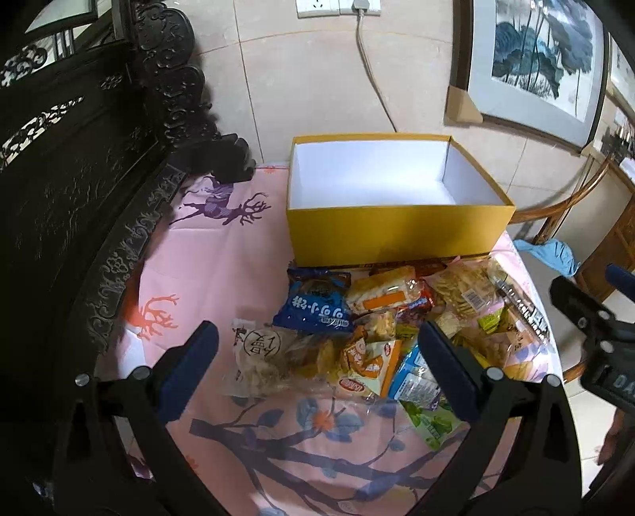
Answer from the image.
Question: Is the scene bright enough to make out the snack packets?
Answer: Yes, the scene is well lit and the packets are easy to make out.

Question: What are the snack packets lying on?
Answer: A table with a patterned pink cloth

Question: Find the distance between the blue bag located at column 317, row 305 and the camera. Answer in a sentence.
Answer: Its depth is about 11.4 in.

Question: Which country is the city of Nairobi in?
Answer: Nairobi is in Kenya.

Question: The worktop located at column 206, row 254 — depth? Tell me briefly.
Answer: About 16.0 in.

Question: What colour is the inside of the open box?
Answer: White

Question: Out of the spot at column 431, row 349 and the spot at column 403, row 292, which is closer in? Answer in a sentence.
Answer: Pretty sure it's the spot at column 431, row 349.

